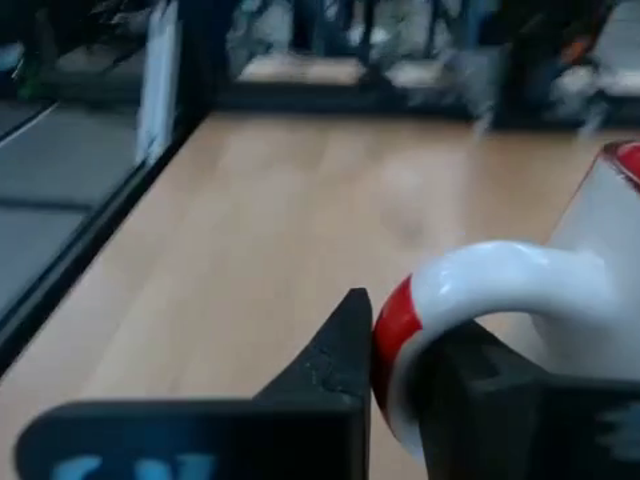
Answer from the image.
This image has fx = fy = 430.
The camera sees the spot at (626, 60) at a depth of 2977 mm.
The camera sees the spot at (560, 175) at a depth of 375 mm.
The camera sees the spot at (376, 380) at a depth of 81 mm.
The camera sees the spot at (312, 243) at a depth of 309 mm.
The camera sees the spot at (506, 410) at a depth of 47 mm.
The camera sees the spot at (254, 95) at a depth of 481 mm.
